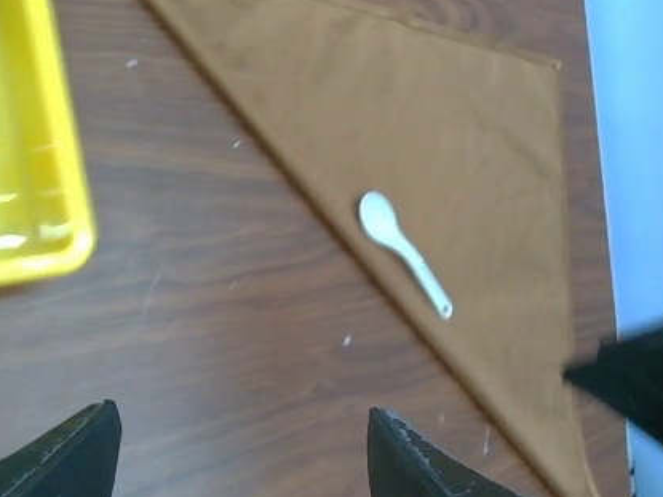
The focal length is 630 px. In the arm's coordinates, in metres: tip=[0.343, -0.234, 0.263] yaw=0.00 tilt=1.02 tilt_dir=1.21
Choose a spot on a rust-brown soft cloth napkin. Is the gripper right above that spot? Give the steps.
Rust-brown soft cloth napkin: pixel (363, 98)
Where the gripper would land: (38, 390)
Error right in the image ≈ 0.236 m
Error up in the image ≈ 0.228 m
Image right, in the arm's axes = (cos(yaw), sin(yaw)) = (cos(0.00), sin(0.00)) = (1.000, 0.000)
Image up, in the arm's axes = (-sin(yaw), cos(yaw)) = (0.000, 1.000)
Move = error right × image right + error up × image up = 0.236 × (1.000, 0.000) + 0.228 × (0.000, 1.000) = (0.236, 0.228) m
New position = tip + move = (0.343, -0.234) + (0.236, 0.228) = (0.579, -0.006) m
Length of the move = √(0.236² + 0.228²) = 0.328 m
Lined up (within 0.02 m)? 0.328 ≥ 0.02, so no
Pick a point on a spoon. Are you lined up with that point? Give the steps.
Spoon: pixel (377, 214)
Where the gripper would land: (38, 390)
Error right in the image ≈ 0.248 m
Error up in the image ≈ 0.135 m
Image right, in the arm's axes = (cos(yaw), sin(yaw)) = (cos(0.00), sin(0.00)) = (1.000, 0.000)
Image up, in the arm's axes = (-sin(yaw), cos(yaw)) = (0.000, 1.000)
Move = error right × image right + error up × image up = 0.248 × (1.000, 0.000) + 0.135 × (0.000, 1.000) = (0.248, 0.135) m
New position = tip + move = (0.343, -0.234) + (0.248, 0.135) = (0.591, -0.099) m
Length of the move = √(0.248² + 0.135²) = 0.282 m
Lined up (within 0.02 m)? 0.282 ≥ 0.02, so no
